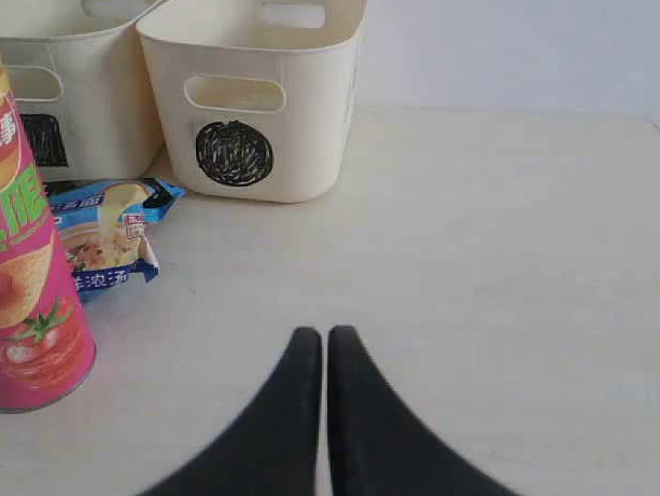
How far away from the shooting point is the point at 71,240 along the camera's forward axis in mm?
348

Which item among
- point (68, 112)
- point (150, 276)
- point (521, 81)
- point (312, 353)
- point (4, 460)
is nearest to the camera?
point (312, 353)

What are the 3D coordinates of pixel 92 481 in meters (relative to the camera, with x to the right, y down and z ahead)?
(-0.121, 0.118, 0.279)

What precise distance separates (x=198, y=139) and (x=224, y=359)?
0.638ft

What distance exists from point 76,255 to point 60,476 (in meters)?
0.133

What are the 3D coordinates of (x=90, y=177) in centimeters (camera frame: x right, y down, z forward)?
(-20.7, -6.1, 46.2)

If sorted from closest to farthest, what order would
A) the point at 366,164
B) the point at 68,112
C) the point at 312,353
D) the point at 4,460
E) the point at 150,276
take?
the point at 312,353, the point at 4,460, the point at 150,276, the point at 68,112, the point at 366,164

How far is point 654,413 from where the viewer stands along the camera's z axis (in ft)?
1.041

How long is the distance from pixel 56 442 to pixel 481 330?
0.869 feet

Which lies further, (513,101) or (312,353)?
(513,101)

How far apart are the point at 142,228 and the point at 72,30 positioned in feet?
1.236

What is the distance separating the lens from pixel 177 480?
0.210 feet

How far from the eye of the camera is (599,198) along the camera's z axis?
50.0 centimetres

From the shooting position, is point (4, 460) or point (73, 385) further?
point (73, 385)

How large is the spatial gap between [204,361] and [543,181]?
368 mm

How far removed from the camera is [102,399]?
31.7cm

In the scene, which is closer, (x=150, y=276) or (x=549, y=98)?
(x=150, y=276)

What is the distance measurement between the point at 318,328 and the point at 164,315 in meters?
0.107

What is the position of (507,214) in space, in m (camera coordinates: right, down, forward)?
(0.160, -0.031, 0.477)

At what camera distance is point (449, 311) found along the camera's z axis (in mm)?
379

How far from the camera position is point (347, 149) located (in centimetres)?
56.7

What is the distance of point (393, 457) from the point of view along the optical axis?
7.0cm

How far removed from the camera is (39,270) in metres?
0.271
